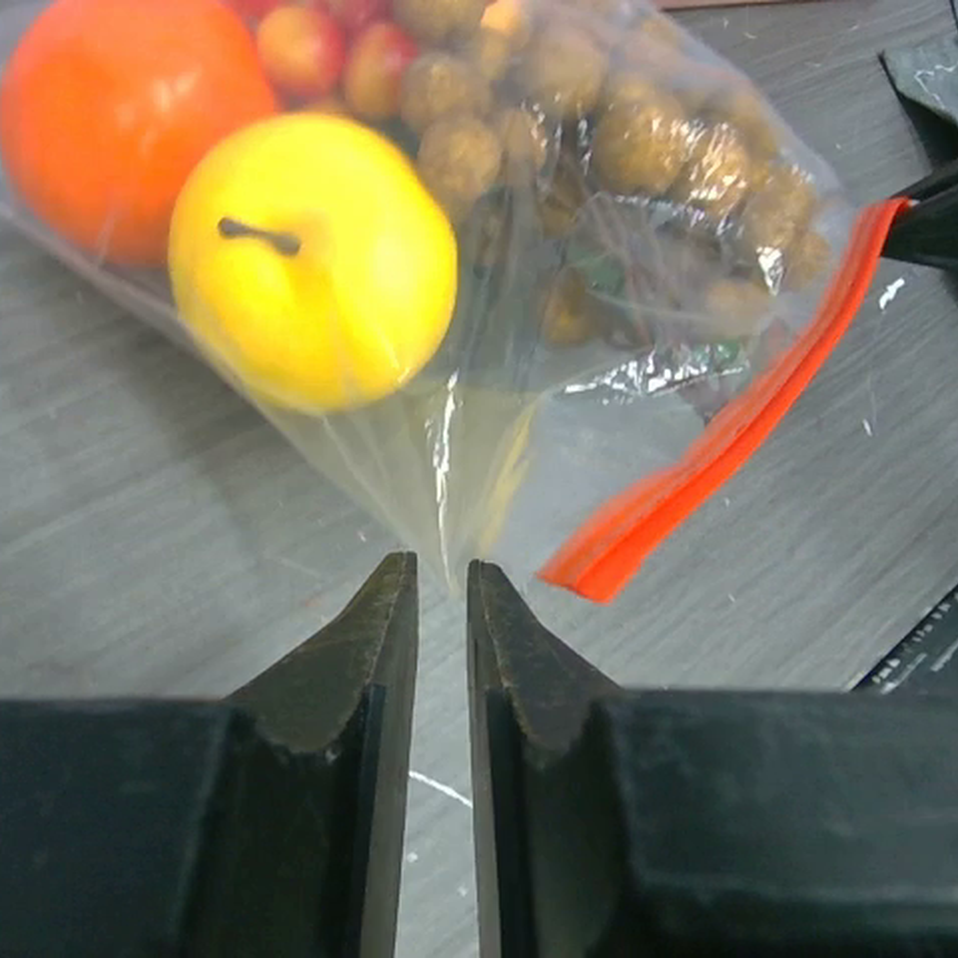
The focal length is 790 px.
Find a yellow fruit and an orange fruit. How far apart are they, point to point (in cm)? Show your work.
Yellow fruit: at (310, 260), depth ≈ 19.4 cm
Orange fruit: at (130, 110), depth ≈ 20.8 cm
Difference across the image ≈ 6.8 cm
Depth difference = 20.8 - 19.4 = 1.4 cm
Distance = sqrt(difference across the image^2 + depth difference^2) = sqrt(6.8^2 + 1.4^2) = 6.9 cm
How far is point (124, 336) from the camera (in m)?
0.268
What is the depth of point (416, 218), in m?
0.204
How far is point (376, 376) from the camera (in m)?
0.205
